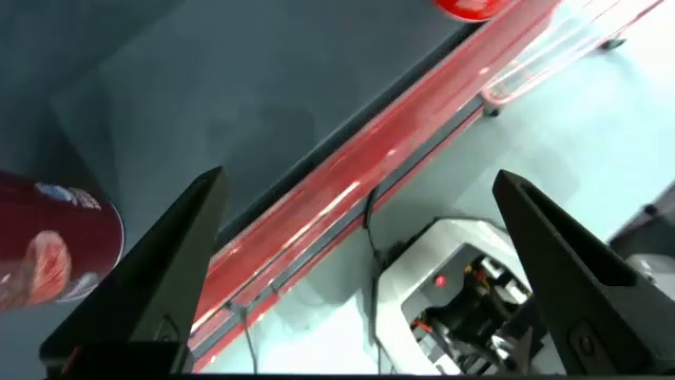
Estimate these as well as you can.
Q: Give a pixel on the maroon can, and its distance along the optical axis in cm.
A: (53, 243), 15.6 cm
Q: is there a shelf here
Answer yes or no.
A: yes
Q: I need to know which of the spot at pixel (271, 72) and the spot at pixel (406, 209) is farther from the camera. Answer in a sentence.
A: I'd go with the spot at pixel (406, 209).
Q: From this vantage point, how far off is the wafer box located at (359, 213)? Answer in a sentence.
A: This image doesn't seem to have a wafer box in it.
Q: Please determine how far apart the spot at pixel (33, 337) and the spot at pixel (242, 118) are. Tell me briefly.
A: About 17.5 cm apart.
